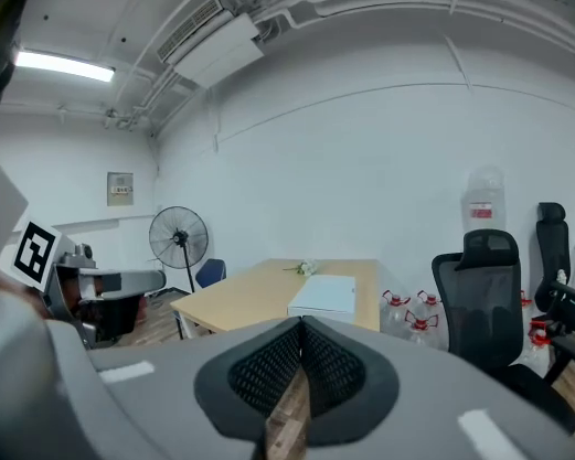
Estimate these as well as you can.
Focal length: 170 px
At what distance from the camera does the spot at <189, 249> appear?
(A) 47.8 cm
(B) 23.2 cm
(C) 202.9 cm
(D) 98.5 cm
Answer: C
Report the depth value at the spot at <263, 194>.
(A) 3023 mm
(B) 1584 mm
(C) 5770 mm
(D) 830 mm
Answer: B
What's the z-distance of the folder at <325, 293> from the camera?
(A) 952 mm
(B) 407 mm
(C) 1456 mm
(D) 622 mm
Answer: D
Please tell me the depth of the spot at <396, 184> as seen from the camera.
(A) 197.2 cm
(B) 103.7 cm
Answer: B
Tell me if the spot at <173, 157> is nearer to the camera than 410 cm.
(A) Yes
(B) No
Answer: A
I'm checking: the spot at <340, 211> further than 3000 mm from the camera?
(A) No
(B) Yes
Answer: A
